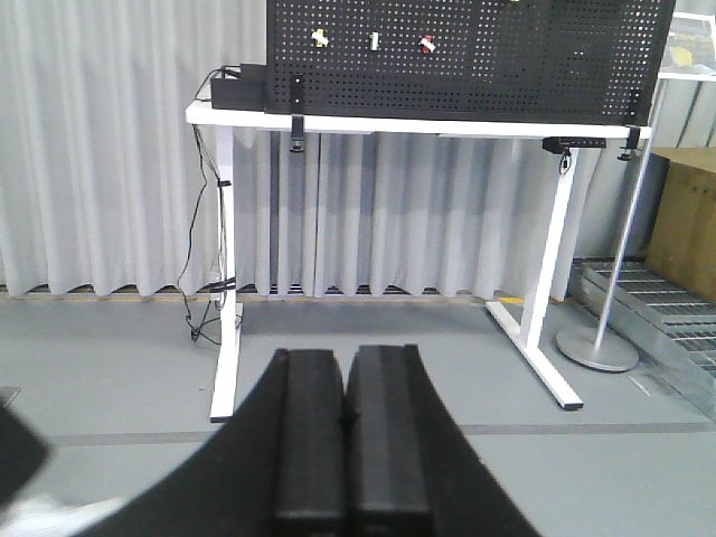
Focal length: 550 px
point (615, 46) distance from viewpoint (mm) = 1360
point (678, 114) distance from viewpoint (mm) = 2326
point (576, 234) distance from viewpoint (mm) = 2262
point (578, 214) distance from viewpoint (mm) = 2235
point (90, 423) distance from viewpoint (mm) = 1478
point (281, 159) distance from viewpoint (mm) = 2019
